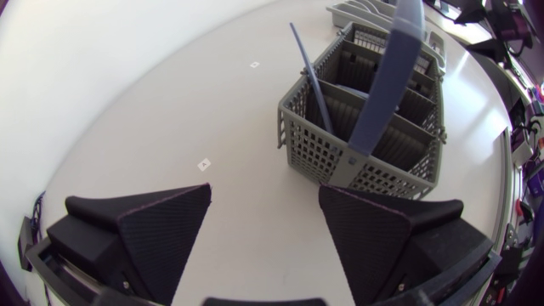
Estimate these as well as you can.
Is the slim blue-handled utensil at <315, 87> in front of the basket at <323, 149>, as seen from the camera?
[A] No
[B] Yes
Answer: [A]
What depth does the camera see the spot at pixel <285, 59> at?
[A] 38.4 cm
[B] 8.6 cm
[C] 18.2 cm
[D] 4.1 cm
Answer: [A]
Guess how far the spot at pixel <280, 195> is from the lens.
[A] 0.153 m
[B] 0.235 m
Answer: [B]
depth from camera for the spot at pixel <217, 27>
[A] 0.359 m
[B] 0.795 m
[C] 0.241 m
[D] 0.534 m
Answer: [D]
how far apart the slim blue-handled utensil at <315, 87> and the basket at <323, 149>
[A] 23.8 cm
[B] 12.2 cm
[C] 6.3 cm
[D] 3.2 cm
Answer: [C]
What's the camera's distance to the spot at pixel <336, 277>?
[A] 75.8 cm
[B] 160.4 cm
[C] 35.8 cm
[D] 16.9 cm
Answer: [D]
